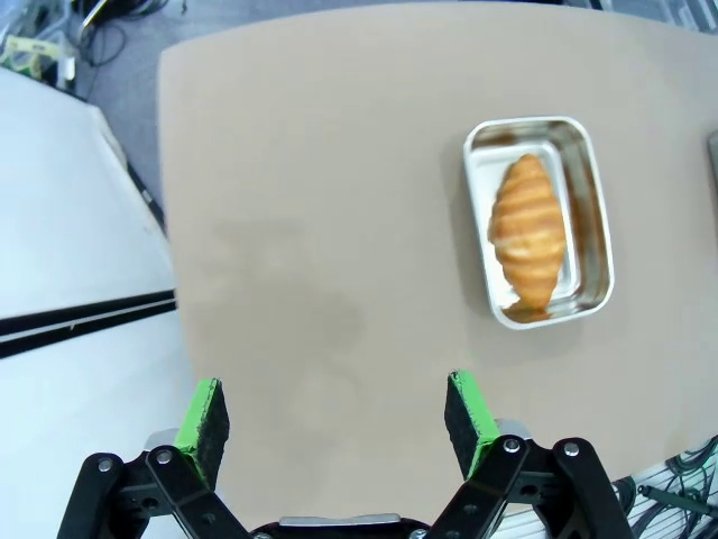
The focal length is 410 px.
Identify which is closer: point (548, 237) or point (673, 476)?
point (548, 237)

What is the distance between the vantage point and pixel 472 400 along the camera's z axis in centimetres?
11.7

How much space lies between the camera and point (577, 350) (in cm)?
39.7

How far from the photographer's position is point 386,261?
39.8cm

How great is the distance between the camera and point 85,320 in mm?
580

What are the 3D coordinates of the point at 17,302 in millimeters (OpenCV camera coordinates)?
(-687, 55, 612)

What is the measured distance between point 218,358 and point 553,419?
0.378 metres

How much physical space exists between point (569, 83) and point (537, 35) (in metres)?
0.066

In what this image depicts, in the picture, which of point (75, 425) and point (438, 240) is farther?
point (75, 425)

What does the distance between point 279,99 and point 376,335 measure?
0.858 ft

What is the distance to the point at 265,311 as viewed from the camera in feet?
1.331

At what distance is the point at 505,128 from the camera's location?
1.156 ft

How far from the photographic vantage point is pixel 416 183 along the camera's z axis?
1.281 ft

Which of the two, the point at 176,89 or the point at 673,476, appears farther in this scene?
the point at 673,476

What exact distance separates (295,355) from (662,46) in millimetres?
599

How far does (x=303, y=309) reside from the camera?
40.4cm

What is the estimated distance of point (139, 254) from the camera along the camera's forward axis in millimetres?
1161

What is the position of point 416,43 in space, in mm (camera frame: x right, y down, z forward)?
(62, -244, 378)

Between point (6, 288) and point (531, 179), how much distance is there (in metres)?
0.905

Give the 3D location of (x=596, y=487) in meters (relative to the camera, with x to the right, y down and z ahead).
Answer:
(0.058, 0.052, 0.077)

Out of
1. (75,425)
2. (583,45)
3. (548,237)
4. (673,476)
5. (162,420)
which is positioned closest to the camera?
(548,237)

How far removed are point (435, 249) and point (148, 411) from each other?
861 millimetres

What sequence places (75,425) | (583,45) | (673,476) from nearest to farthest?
(583,45), (673,476), (75,425)
